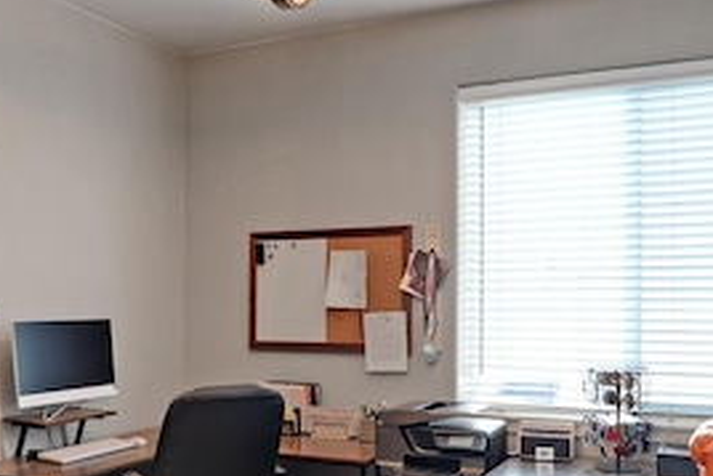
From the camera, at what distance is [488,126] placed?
3734 mm

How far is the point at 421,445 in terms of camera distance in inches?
127

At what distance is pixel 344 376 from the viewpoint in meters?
3.93

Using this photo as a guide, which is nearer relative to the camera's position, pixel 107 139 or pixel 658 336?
pixel 658 336

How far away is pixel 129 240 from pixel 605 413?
8.13 feet

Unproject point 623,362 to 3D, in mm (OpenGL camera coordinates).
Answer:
(1169, -551, -3339)

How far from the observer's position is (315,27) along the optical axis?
4.08 meters

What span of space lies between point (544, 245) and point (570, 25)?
3.21 ft

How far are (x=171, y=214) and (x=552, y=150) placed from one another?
2.08 meters

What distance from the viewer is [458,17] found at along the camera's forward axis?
12.5ft

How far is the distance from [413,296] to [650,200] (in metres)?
1.16

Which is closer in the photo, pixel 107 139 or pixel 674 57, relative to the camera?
pixel 674 57

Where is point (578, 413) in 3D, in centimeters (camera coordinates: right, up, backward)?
(99, -78, -338)

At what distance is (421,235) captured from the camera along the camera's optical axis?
379 cm

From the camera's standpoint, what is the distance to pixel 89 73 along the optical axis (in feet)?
12.8

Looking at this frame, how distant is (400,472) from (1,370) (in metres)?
1.75

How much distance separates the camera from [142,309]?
4130 mm

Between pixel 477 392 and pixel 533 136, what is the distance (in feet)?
3.98

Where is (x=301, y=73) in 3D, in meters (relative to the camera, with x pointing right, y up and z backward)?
(-0.27, 0.83, -4.16)

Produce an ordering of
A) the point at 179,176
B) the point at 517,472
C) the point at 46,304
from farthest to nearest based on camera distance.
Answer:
the point at 179,176 > the point at 46,304 > the point at 517,472

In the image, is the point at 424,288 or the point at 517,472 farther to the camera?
the point at 424,288

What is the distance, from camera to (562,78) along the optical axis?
11.6ft

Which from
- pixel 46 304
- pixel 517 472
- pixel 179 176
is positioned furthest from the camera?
pixel 179 176
